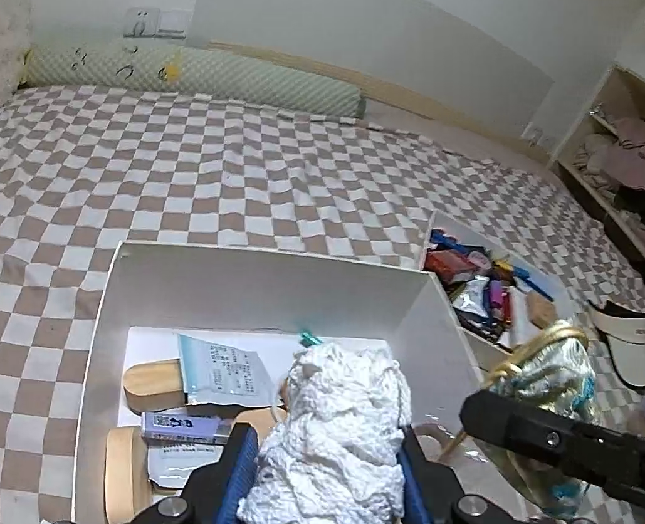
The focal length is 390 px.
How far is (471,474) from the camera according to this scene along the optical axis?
25.2 cm

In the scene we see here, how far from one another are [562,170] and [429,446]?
1310 mm

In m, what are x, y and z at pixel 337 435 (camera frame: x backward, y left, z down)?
(-0.094, -0.004, 0.046)

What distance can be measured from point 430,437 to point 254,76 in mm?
835

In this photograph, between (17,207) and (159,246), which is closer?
(159,246)

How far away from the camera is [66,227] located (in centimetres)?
40.2

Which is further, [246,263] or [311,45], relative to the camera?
[311,45]

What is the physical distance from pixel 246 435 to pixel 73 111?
77.8 cm

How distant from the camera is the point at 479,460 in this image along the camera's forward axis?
9.95 inches

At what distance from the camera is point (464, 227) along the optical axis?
60.9 cm

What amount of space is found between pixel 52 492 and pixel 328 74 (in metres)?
1.043

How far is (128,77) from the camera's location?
0.730 meters

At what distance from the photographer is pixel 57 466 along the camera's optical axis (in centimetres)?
21.9

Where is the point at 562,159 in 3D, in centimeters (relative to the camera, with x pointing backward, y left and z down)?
(-118.1, -87.2, -41.6)

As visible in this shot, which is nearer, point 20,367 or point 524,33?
point 20,367

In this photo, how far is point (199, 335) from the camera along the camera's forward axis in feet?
1.158

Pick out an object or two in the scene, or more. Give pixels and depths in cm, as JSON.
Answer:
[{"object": "open white rectangular box", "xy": [260, 282], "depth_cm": 33.5}, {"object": "checkered bed", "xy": [9, 219], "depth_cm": 37.4}, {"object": "crumpled white knitted cloth", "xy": [329, 470], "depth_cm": 8.7}]

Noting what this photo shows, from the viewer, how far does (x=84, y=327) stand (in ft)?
1.054
